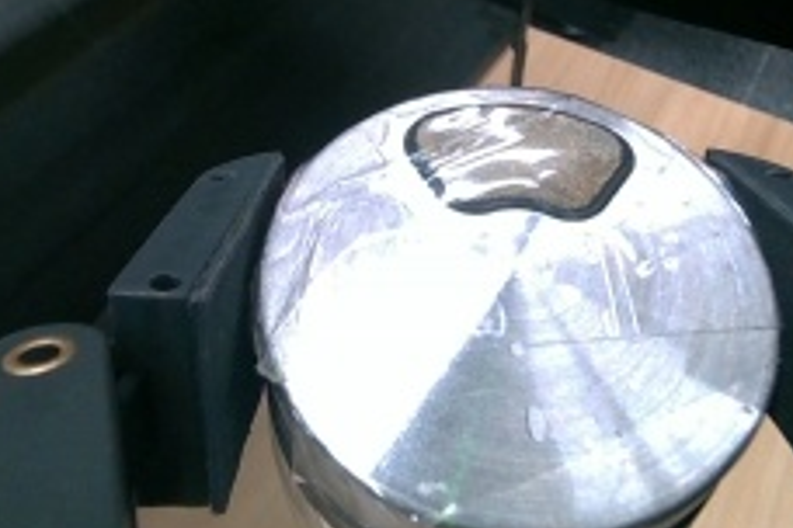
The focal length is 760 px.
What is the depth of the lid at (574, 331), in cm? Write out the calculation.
Real size ≈ 5.2 cm
Edge pixels: (255, 331), (777, 331)
Apparent size = 777 − 255 = 522 px
Depth = focal length × real size / apparent size = 760 × 5.2 / 522 = 7.6 cm
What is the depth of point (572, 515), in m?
0.06
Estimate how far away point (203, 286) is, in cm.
7.1
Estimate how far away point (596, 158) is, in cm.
8.8
